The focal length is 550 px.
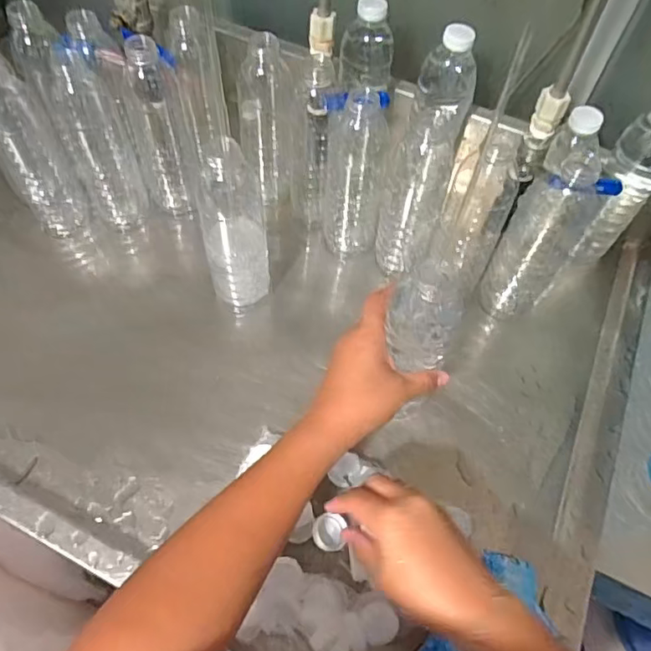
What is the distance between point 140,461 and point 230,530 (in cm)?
20.9

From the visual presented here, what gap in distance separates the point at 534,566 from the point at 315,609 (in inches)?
7.80

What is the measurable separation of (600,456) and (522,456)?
75 mm

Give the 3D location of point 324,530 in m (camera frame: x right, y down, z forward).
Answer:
(-0.001, 0.182, 0.484)

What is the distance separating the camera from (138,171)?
25.04 inches

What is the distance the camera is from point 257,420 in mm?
547

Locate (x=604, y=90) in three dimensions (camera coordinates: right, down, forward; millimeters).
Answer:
(311, -262, 610)

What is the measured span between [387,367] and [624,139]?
0.36 m

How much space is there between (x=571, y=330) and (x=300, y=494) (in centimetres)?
39.1

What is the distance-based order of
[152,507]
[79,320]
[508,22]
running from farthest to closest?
1. [508,22]
2. [79,320]
3. [152,507]

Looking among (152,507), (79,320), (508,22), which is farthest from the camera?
(508,22)

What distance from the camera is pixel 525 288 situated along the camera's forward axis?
0.63m

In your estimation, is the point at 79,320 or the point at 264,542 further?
the point at 79,320

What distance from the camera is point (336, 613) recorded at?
431mm

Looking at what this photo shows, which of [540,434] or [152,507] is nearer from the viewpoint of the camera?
[152,507]

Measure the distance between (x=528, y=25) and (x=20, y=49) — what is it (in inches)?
22.61

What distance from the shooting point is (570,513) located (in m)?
0.51

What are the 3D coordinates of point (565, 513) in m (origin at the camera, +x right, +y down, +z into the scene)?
(0.222, 0.174, 0.506)

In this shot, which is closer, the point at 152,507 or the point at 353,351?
the point at 353,351

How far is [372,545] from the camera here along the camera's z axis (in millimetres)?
389

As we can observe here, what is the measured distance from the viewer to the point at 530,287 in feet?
2.08

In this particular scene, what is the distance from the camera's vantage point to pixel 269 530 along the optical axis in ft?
1.19

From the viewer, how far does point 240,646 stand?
423mm
